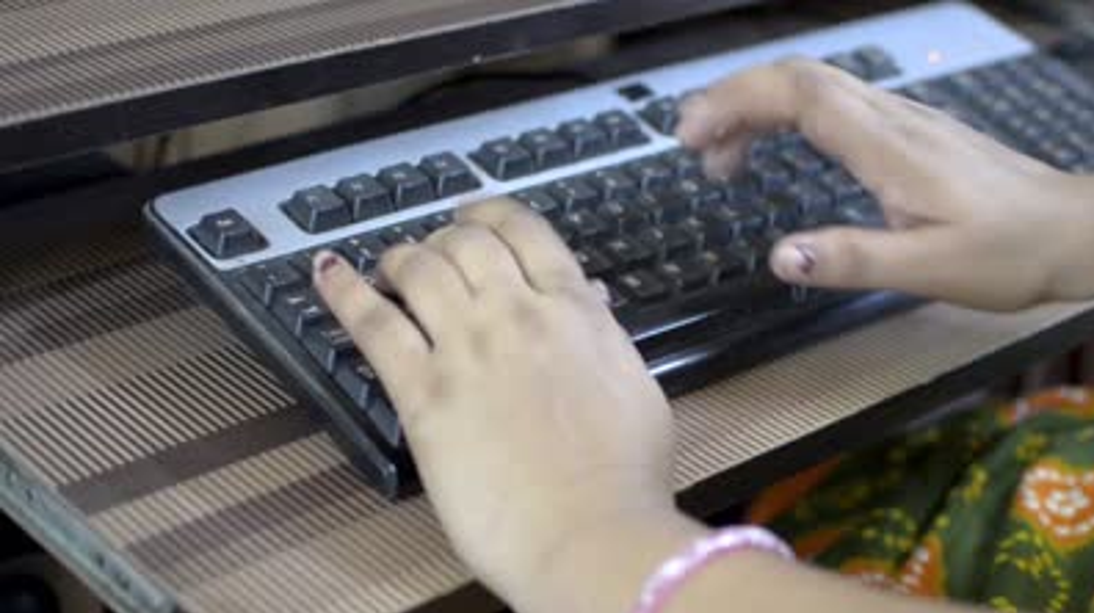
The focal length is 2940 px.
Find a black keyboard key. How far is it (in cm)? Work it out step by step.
Location: (227, 236)
Opposite edges: (192, 230), (266, 244)
Span in pixels = √((266 - 192)² + (244 - 230)²) = 75 px
Real span ≈ 2.1 cm
Depth = focal length × real span / span in pixels = 2940 × 2.1 / 75 = 82.3 cm
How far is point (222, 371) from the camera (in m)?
0.812
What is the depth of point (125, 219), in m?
0.886
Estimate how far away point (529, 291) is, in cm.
79.3
